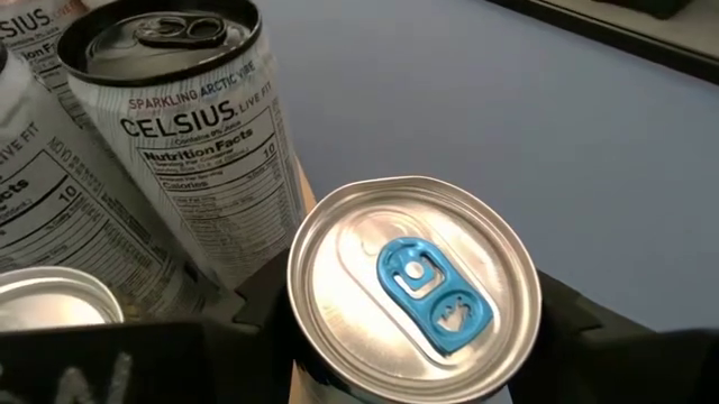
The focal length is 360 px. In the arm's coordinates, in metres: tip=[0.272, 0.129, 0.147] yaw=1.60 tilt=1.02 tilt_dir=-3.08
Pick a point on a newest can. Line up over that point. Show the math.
Newest can: at (81, 222)
Spot straight below the gripper: (401, 263)
Error right in the image ≈ -0.101 m
Error up in the image ≈ 0.012 m
Image right, in the arm's axes = (cos(yaw), sin(yaw)) = (cos(1.60), sin(1.60)) = (-0.029, 1.000)
Image up, in the arm's axes = (-sin(yaw), cos(yaw)) = (-1.000, -0.029)
Move = error right · image right + error up · image up = -0.101 · (-0.029, 1.000) + 0.012 · (-1.000, -0.029) = (-0.009, -0.101) m
Target = tip + move = (0.272, 0.129) + (-0.009, -0.101) = (0.263, 0.028) m
Length of the move = √((-0.009)² + (-0.101)²) = 0.101 m
Lined up to begin with (within 0.02 m)? 0.101 ≥ 0.02, so no
